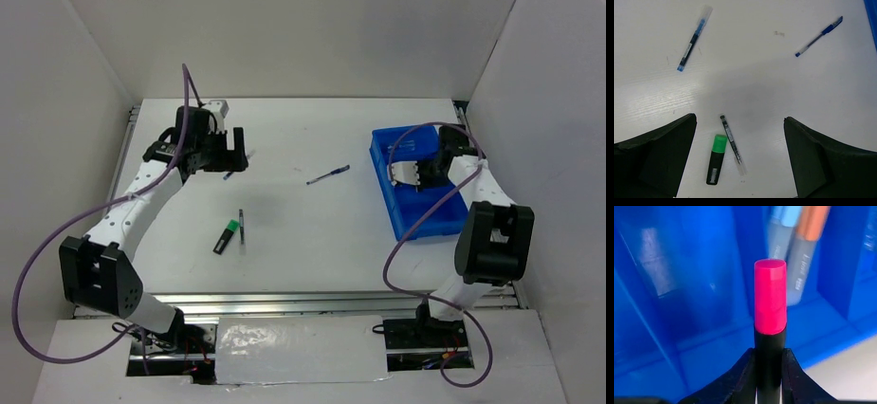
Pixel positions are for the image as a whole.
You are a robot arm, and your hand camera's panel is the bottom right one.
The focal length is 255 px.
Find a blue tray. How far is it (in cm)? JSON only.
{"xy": [644, 264], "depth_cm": 18.5}
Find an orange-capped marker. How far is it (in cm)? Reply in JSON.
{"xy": [811, 218], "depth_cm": 20.5}
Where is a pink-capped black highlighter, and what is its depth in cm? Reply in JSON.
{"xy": [770, 306], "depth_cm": 11.9}
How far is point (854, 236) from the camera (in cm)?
20.4
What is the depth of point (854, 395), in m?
0.413
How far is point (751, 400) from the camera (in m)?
0.105
